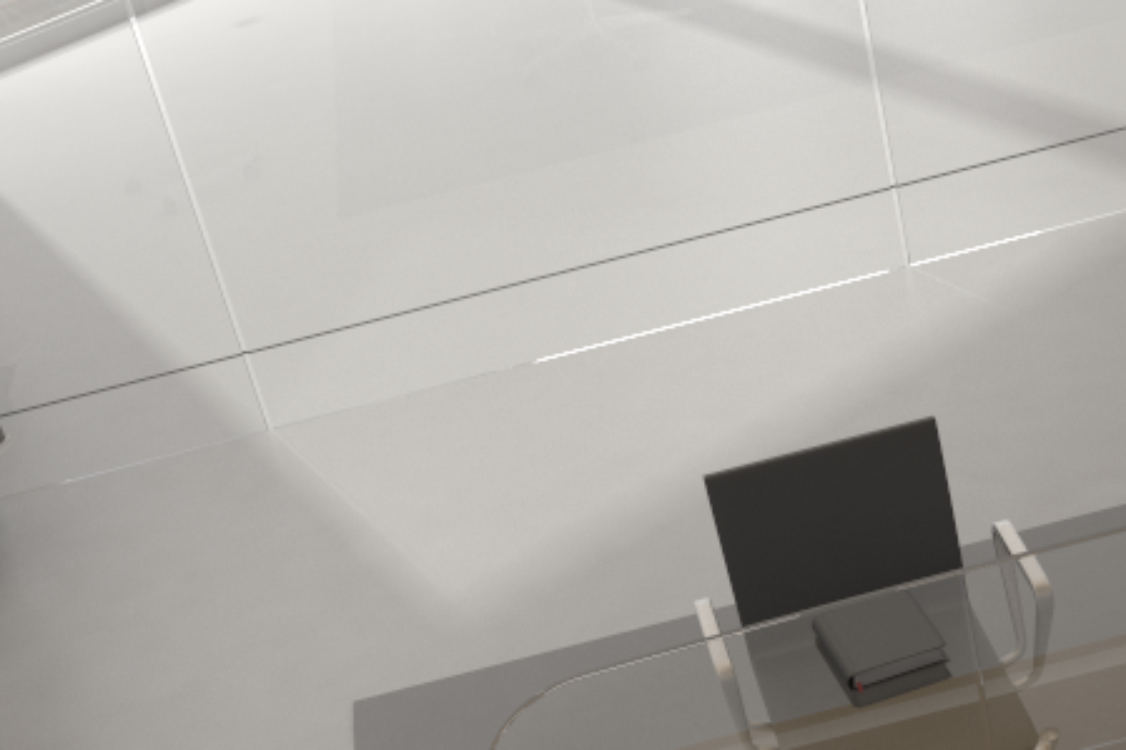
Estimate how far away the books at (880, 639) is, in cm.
346.2
